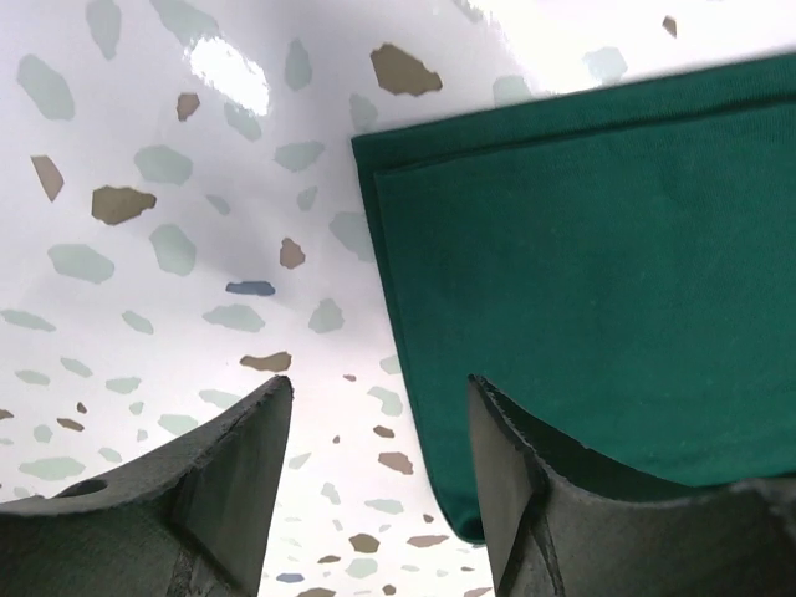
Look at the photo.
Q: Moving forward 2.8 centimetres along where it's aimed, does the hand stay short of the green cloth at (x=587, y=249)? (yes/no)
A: Yes
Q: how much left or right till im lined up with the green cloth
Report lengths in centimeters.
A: 6.8 centimetres to the right to line up with the green cloth.
